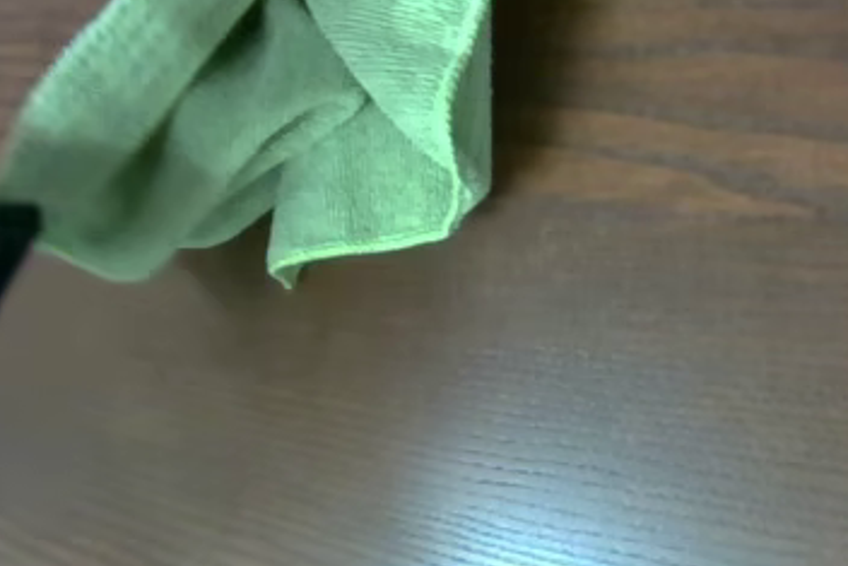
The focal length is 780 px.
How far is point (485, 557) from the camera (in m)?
0.276
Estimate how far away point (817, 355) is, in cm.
23.6
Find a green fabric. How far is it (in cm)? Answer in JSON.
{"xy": [271, 87], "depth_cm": 26.7}
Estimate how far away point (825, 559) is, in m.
0.234
